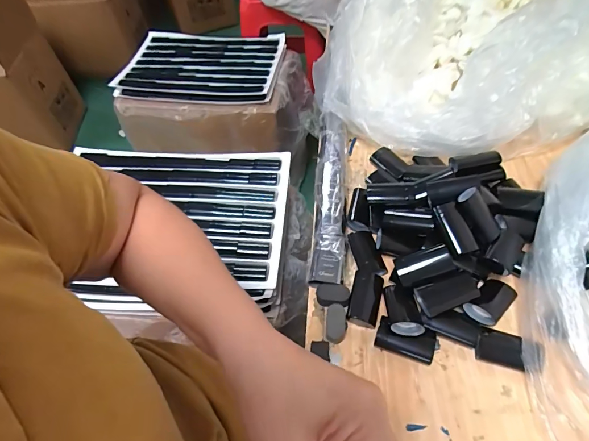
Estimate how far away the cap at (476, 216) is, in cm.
40.8
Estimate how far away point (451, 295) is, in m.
0.37
